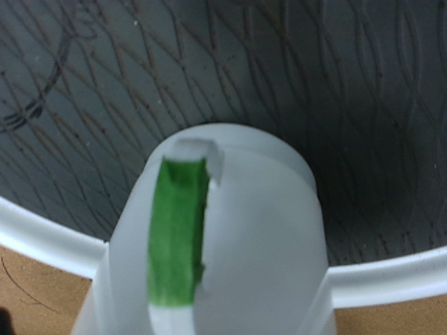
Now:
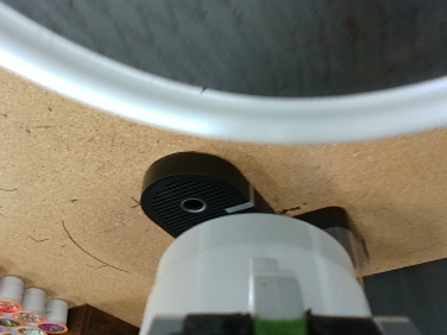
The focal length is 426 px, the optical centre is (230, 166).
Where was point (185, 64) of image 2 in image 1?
[90, 223]
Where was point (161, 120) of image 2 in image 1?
[62, 264]
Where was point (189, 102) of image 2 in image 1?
[90, 251]
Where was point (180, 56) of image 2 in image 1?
[86, 218]
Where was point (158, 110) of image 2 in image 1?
[60, 256]
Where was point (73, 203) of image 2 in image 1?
hidden
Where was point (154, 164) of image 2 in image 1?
hidden
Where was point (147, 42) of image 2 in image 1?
[58, 205]
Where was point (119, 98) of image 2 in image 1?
[28, 243]
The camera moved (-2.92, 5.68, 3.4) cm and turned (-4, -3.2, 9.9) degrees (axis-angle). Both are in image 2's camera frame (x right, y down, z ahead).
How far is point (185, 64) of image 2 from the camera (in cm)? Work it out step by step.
In image 1: (90, 223)
Lens distortion: small
Without the rotation = (90, 223) rotated by (4, 3.2, -9.9) degrees = (126, 213)
Disparity in y = 213 - 64 = 149 px
Pixels from centre = 213 - 166 = 47 px
Depth = (focal length * move down - pixels from centre * move ahead) / disparity = (426 * 5.68 - 47 * 3.4) / 149 = (2419.68 - 159.8) / 149 = 2259.88 / 149 = 15.2 cm
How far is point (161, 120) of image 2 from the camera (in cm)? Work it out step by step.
In image 1: (62, 264)
Lens distortion: small
Without the rotation = (62, 264) rotated by (4, 3.2, -9.9) degrees = (107, 256)
Disparity in y = 256 - 120 = 136 px
Pixels from centre = 256 - 166 = 90 px
Depth = (focal length * move down - pixels from centre * move ahead) / disparity = (426 * 5.68 - 90 * 3.4) / 136 = (2419.68 - 306) / 136 = 2113.68 / 136 = 15.5 cm
